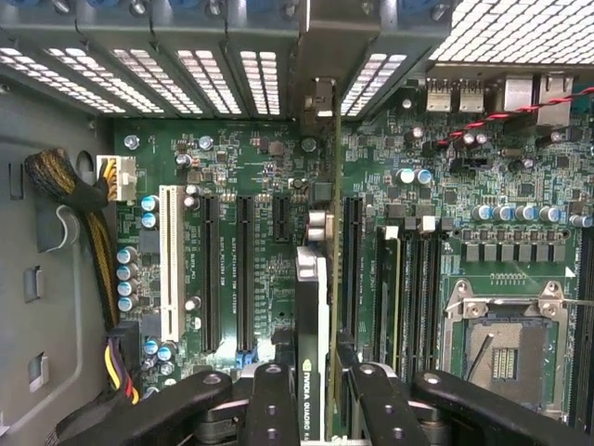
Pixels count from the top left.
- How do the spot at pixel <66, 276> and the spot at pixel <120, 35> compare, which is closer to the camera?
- the spot at pixel <120, 35>
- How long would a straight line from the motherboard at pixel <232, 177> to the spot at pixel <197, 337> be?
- around 0.096 meters
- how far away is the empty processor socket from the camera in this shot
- around 0.219 meters
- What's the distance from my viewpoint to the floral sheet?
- not in frame
